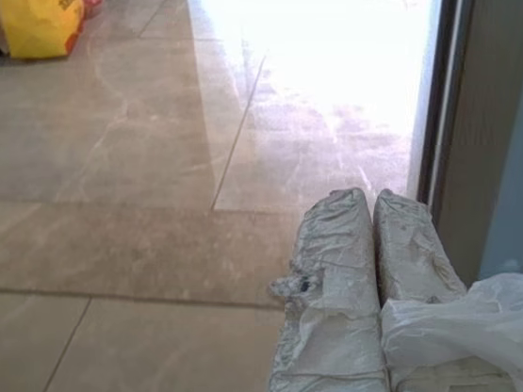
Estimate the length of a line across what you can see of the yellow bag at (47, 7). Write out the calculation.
True span: about 23.0 cm
Opposite edges: (1, 18), (79, 0)
Span in pixels = sqrt((79 - 1)^2 + (18 - 0)^2) = 80 px
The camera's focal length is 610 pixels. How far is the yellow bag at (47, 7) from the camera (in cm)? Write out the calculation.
Depth = focal length * true span / span in pixels = 610 * 23.0 / 80 = 175.4 cm
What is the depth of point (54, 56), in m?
1.743
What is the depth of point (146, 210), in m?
1.229
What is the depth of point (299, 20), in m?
1.993
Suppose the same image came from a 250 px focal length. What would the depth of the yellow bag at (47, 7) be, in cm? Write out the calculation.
Depth = focal length * true span / span in pixels = 250 * 23.0 / 80 = 71.9 cm
